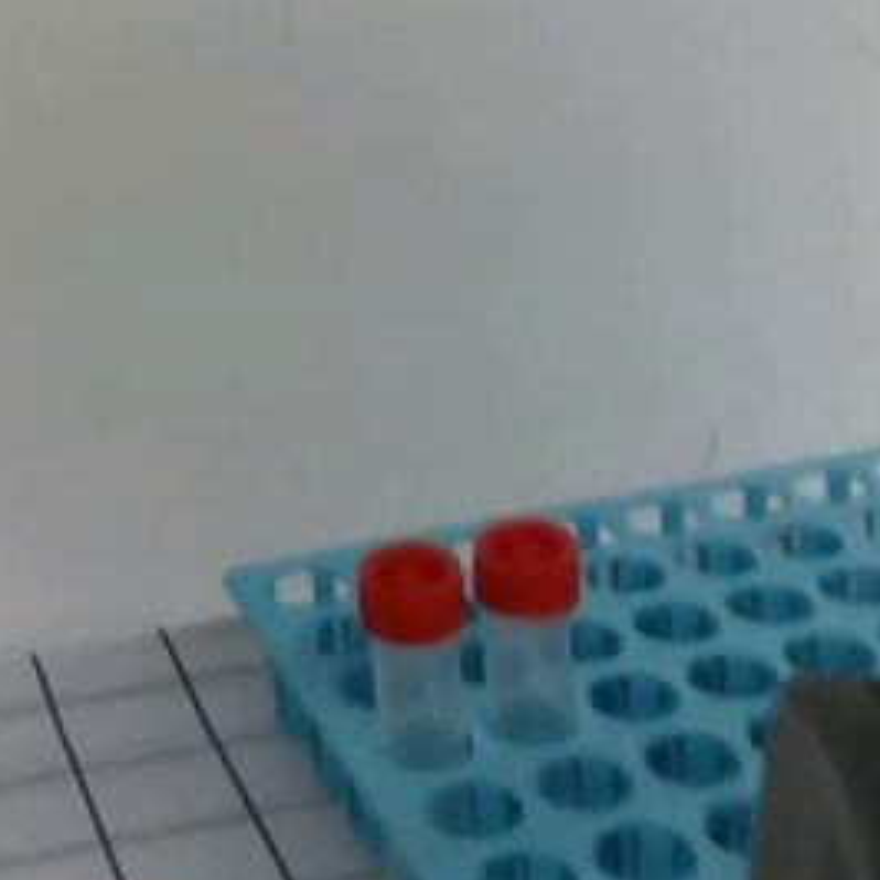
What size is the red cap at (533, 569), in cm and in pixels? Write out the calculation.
True size ≈ 2.9 cm
Endpoints: (474, 569), (580, 569)
Apparent size = 580 - 474 = 106 px
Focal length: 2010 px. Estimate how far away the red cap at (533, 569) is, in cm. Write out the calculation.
Depth = focal length · true size / apparent size = 2010 · 2.9 / 106 = 55.0 cm
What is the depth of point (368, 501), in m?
0.774
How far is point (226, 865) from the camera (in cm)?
63.7
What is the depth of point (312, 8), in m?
0.697
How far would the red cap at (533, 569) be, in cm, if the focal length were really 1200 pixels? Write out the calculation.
Depth = focal length · true size / apparent size = 1200 · 2.9 / 106 = 32.8 cm
